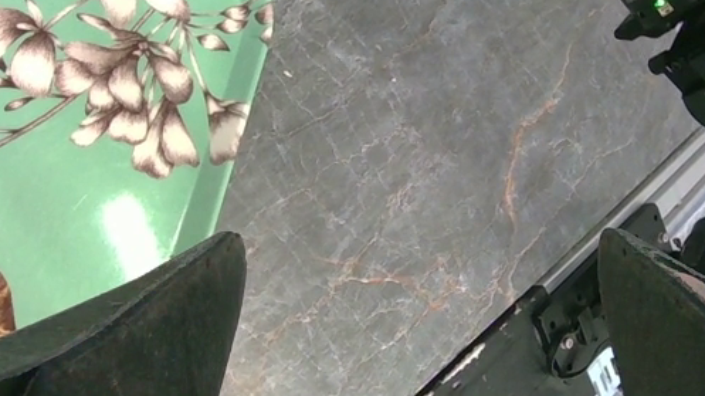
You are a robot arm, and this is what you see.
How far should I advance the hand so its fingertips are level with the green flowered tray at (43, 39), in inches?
6.0 in
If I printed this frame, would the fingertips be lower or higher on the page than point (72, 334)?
higher
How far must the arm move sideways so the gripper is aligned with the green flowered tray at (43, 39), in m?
0.180 m left
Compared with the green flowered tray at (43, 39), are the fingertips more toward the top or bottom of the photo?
bottom
